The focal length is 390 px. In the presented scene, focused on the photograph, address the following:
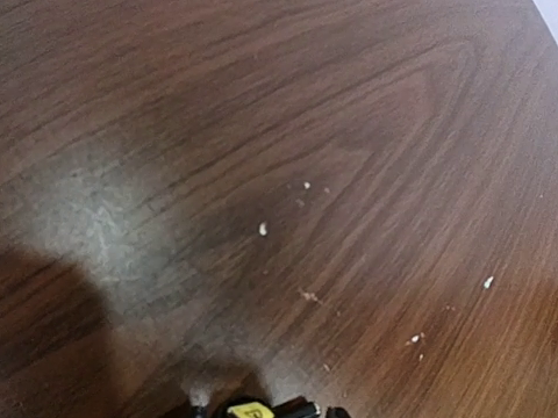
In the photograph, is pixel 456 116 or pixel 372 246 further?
pixel 456 116

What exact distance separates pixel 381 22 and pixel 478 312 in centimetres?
14.2

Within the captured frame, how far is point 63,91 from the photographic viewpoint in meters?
0.091

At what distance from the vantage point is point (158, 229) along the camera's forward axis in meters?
0.098

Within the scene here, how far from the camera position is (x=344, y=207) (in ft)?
0.430

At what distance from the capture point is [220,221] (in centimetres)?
10.8

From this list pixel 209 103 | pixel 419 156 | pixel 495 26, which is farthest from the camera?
pixel 495 26

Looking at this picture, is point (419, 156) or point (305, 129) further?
point (419, 156)

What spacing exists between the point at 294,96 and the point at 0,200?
0.315 ft

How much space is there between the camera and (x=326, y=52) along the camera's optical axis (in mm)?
142

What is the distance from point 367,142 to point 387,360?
0.264 feet

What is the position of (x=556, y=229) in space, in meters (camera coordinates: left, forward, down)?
(-0.197, 0.231, 0.013)

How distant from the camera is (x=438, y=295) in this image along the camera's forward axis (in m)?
0.149

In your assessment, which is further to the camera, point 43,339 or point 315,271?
point 315,271

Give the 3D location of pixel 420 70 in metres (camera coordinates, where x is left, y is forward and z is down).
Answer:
(-0.068, 0.173, -0.067)

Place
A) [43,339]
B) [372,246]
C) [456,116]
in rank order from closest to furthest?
[43,339], [372,246], [456,116]

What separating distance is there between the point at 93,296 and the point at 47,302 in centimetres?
1.2

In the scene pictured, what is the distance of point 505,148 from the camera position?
205mm

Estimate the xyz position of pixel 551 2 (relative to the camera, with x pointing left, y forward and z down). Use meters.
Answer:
(-0.341, 0.362, -0.259)

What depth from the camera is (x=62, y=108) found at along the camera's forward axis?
0.297ft

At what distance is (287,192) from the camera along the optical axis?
121 mm

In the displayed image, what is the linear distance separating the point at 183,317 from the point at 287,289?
3.3cm

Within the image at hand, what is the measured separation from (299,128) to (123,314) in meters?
0.080
